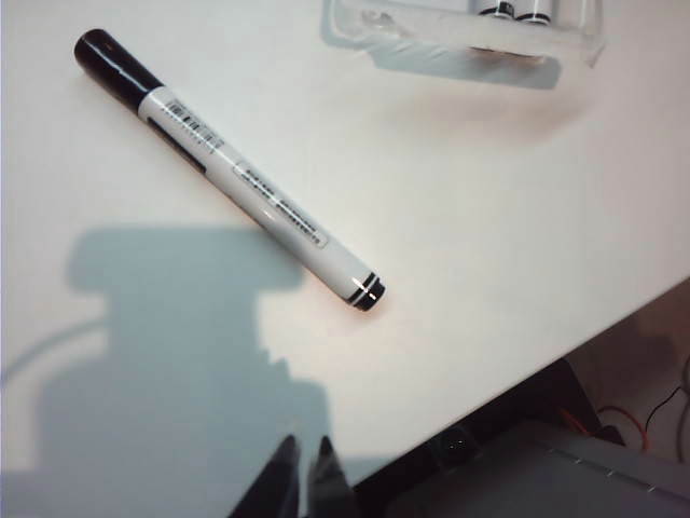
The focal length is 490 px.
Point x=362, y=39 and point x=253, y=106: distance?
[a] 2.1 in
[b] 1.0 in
a
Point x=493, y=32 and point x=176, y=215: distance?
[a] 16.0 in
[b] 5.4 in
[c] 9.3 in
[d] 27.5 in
b
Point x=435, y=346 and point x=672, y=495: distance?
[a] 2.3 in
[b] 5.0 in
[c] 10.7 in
c
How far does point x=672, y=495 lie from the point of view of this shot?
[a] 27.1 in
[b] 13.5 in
b
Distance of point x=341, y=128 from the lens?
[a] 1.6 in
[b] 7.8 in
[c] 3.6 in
b
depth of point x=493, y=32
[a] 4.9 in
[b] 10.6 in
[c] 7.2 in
c
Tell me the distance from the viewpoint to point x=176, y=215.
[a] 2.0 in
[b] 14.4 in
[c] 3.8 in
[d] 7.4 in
d
